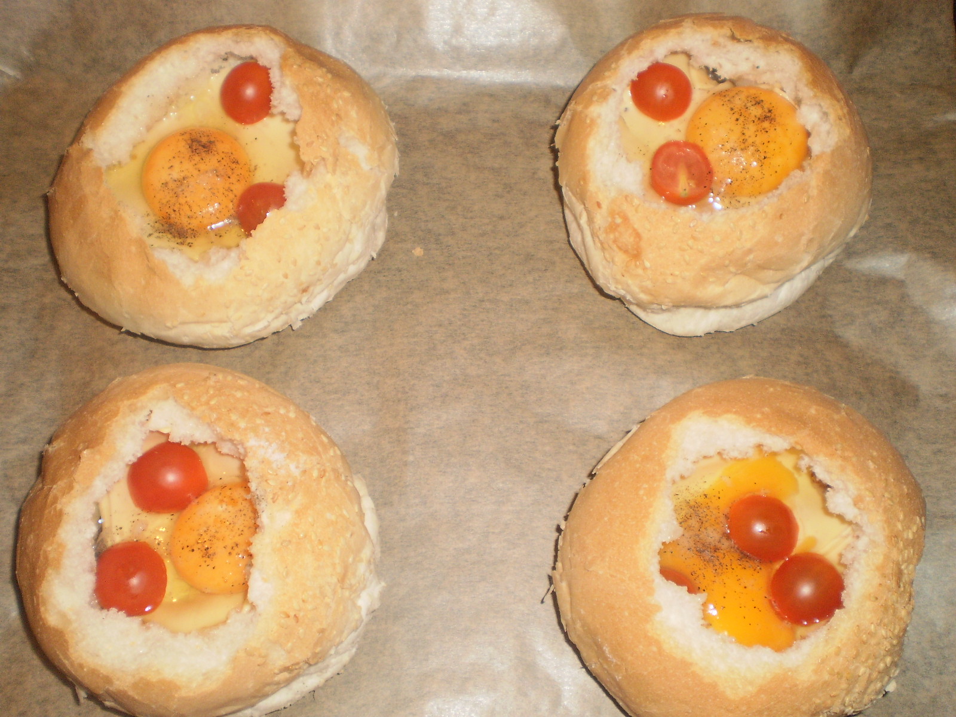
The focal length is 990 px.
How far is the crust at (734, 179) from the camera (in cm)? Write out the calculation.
Opposite edges: (700, 13), (700, 335)
Real size ≈ 11.5 cm
Apparent size = 335 − 13 = 322 px
Distance from the camera = focal length × real size ÷ apparent size = 990 × 11.5 ÷ 322 = 35.4 cm
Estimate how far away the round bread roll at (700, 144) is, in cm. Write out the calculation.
Opposite edges: (702, 14), (702, 335)
Real size ≈ 11.5 cm
Apparent size = 335 − 14 = 321 px
Distance from the camera = focal length × real size ÷ apparent size = 990 × 11.5 ÷ 321 = 35.5 cm
